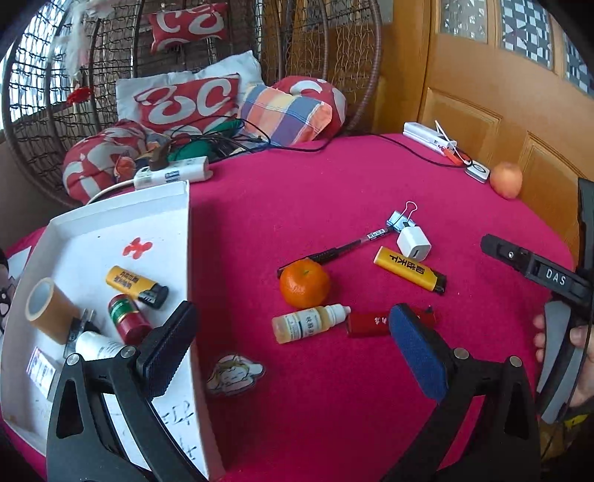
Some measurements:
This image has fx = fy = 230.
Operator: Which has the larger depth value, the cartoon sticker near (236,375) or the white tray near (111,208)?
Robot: The white tray.
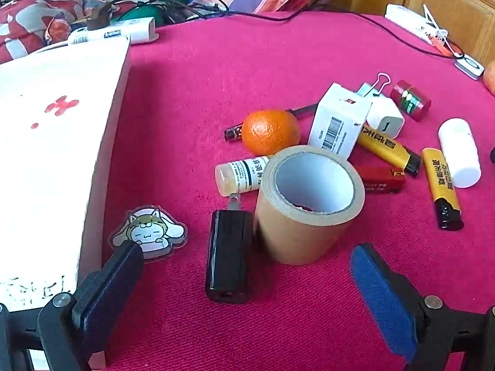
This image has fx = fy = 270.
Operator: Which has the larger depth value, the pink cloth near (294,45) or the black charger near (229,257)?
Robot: The pink cloth.
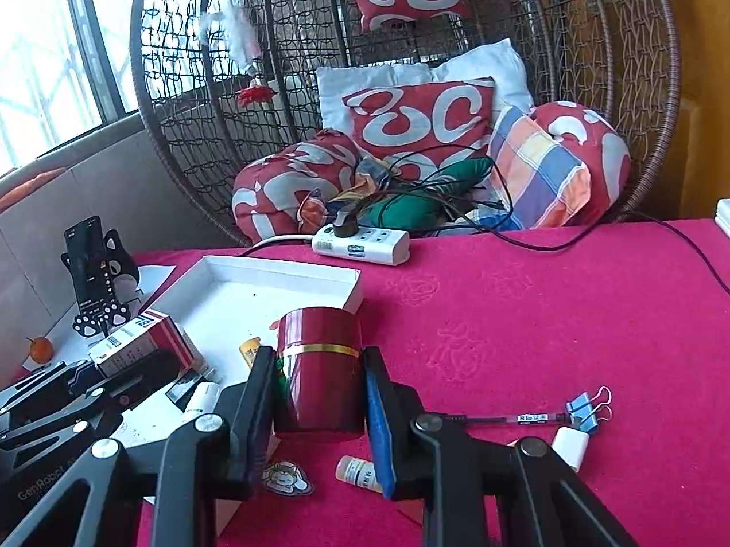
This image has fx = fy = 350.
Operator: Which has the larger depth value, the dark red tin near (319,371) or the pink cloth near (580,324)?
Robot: The pink cloth.
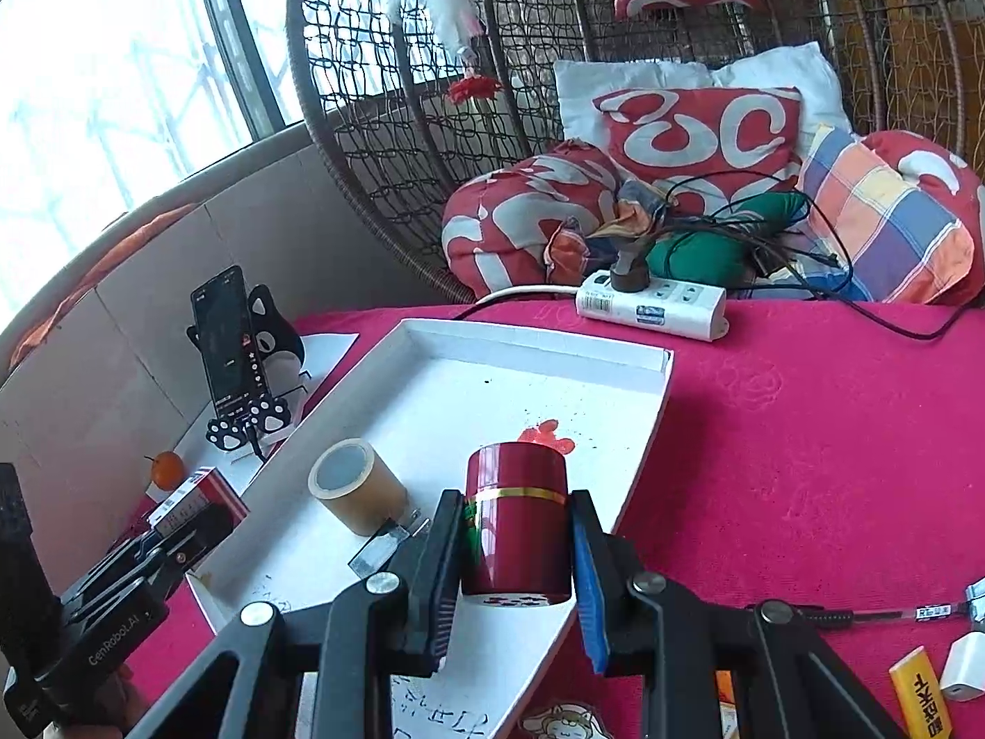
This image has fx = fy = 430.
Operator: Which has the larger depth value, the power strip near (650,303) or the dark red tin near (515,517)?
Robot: The power strip.
